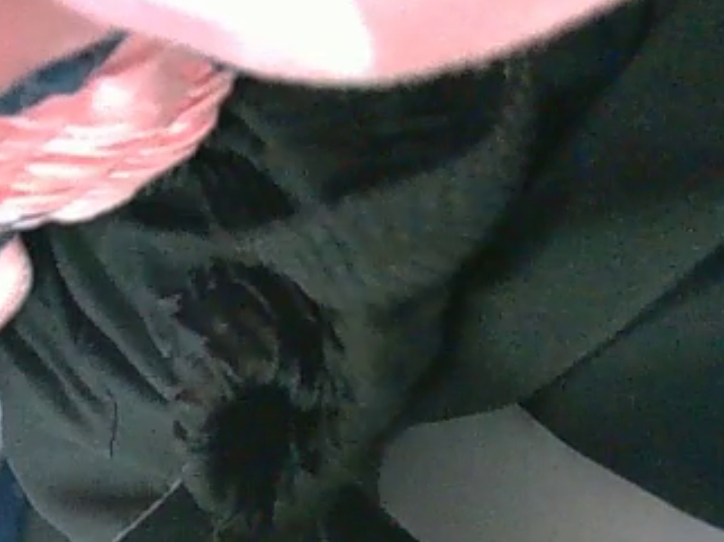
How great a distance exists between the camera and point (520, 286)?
0.11 m

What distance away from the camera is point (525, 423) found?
4.73 inches

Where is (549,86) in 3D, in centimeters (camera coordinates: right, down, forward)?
(2.2, -2.2, 10.9)

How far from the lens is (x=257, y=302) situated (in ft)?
0.36

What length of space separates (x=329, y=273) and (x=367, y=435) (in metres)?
0.02

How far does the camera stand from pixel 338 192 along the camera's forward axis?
10.2 cm

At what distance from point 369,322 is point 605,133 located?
3.5 cm

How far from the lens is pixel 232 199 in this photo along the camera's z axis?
0.11m

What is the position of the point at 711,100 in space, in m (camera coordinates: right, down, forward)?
(0.038, -0.019, 0.101)

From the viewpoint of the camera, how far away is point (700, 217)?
99mm

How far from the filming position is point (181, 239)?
0.11 meters

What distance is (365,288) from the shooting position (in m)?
0.11

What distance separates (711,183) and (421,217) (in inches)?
1.23

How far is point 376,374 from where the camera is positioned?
10.9cm

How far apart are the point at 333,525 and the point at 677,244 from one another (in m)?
0.05

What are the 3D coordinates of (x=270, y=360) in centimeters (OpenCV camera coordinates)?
(-1.1, 1.1, 10.7)
